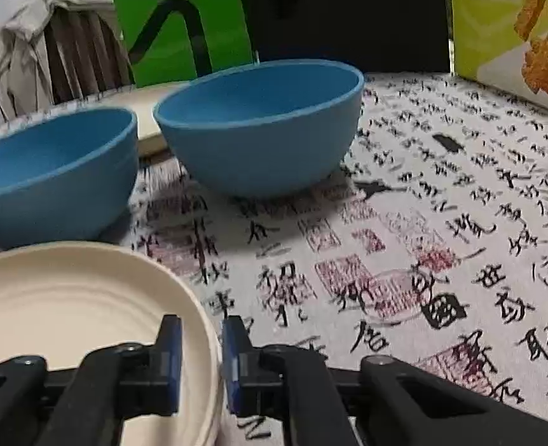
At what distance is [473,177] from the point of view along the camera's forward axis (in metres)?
0.331

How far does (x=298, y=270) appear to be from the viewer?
27.1 cm

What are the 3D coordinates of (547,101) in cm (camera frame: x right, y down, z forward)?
(28.6, -12.0, 41.6)

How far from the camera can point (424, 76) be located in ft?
1.811

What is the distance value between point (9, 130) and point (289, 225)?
0.595 metres

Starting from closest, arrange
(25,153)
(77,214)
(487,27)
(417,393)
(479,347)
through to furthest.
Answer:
1. (417,393)
2. (479,347)
3. (77,214)
4. (25,153)
5. (487,27)

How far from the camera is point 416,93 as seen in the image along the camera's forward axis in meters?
0.499

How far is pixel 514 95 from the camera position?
461 millimetres

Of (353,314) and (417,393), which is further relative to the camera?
(353,314)

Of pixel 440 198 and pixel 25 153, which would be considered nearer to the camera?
pixel 440 198

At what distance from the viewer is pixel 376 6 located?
54.5 centimetres

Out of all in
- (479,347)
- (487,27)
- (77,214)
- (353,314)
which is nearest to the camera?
(479,347)

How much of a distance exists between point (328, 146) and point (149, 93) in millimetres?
357

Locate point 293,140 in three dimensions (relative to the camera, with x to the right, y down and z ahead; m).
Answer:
(0.012, -0.050, 0.285)

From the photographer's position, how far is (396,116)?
17.80 inches

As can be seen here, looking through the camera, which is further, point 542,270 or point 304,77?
point 304,77

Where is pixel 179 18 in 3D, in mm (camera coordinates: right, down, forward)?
(-123, -281, 597)

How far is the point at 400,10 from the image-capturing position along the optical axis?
536 millimetres

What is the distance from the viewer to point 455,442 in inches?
2.37

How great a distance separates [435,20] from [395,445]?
571 mm

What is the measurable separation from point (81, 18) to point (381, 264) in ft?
4.268

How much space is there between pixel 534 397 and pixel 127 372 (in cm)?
17.0

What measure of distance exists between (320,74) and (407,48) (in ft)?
0.824
